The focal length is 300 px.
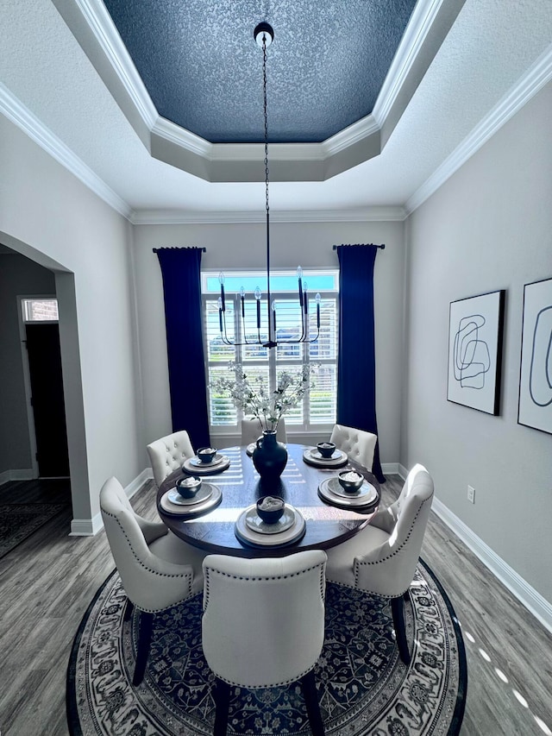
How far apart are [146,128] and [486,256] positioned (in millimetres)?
2886

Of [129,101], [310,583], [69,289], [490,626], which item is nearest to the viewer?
[310,583]

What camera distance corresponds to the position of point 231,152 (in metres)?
2.84

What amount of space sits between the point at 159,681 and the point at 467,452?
102 inches

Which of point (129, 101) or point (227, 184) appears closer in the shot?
point (129, 101)

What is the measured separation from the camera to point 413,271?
3535 millimetres

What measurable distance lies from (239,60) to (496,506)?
3575 mm

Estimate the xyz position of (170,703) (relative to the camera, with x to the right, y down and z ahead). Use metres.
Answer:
(-0.50, 1.58, 1.42)

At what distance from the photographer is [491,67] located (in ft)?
5.80

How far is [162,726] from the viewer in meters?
1.33

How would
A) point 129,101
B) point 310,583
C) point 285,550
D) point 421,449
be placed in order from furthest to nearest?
point 421,449 → point 129,101 → point 285,550 → point 310,583

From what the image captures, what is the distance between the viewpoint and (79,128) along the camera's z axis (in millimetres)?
2207

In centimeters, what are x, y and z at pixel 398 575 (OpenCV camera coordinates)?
(63, 106, 154)

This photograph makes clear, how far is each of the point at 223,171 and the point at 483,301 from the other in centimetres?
257

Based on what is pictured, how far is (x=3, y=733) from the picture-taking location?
4.26 feet

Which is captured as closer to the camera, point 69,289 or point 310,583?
point 310,583

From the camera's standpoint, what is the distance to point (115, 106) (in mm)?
2012

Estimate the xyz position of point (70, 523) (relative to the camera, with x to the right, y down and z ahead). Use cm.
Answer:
(-199, 150, 292)

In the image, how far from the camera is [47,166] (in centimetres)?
233

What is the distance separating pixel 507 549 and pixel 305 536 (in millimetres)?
1671

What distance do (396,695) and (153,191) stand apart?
4.19 metres

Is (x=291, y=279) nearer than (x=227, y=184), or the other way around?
(x=227, y=184)

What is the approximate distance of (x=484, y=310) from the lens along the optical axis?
2314 millimetres
